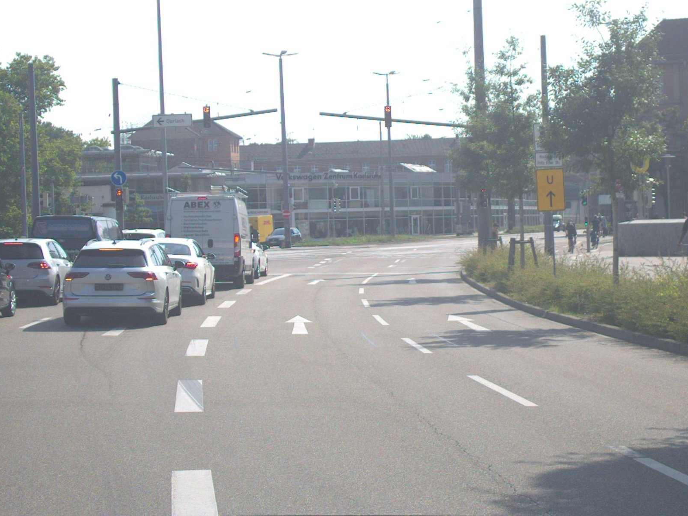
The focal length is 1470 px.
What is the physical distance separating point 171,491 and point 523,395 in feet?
18.4

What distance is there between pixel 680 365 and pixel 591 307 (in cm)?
879

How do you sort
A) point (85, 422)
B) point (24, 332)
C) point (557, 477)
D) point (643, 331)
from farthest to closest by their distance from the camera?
point (24, 332) > point (643, 331) > point (85, 422) > point (557, 477)

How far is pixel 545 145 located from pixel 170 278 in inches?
391

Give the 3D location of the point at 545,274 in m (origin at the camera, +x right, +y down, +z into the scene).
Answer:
(4.47, 0.36, 32.74)

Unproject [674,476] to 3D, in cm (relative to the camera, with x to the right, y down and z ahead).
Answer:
(209, 137, 934)

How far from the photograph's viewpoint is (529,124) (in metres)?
36.3

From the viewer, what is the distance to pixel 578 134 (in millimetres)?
25123

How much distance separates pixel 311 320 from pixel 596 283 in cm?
509

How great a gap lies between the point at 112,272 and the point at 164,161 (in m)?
31.7

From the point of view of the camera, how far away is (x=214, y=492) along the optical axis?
874 cm

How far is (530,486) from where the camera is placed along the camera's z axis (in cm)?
905

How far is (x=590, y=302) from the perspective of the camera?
25.5 metres

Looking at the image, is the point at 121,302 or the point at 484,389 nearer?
the point at 484,389

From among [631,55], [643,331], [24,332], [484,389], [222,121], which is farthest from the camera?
[222,121]

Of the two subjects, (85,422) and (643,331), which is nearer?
(85,422)

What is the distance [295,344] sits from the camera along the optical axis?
20433mm

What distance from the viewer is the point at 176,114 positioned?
5561 cm

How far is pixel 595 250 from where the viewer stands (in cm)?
3172

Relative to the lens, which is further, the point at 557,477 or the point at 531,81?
the point at 531,81

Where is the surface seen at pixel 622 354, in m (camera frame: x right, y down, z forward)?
(3.50, 1.20, 18.54)

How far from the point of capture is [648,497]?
8.57 m

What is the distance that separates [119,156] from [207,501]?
47648mm
